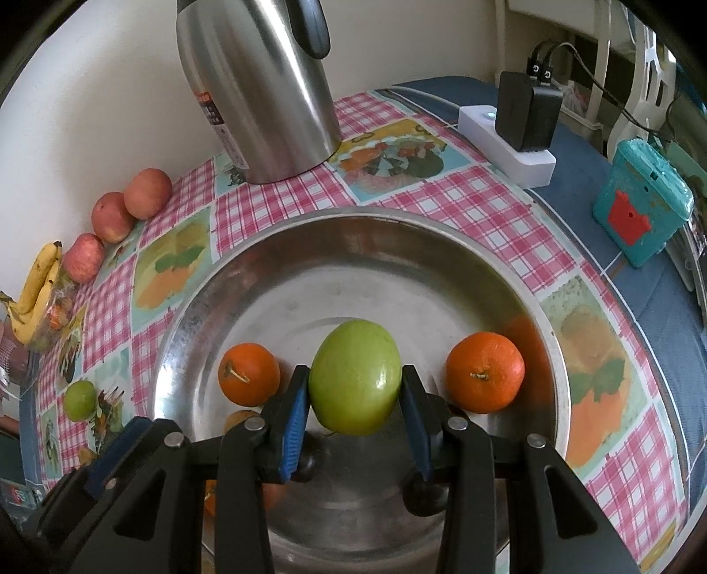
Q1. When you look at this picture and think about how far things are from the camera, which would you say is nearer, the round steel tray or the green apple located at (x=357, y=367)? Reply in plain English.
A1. The green apple is closer.

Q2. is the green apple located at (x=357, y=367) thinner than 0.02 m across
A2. No

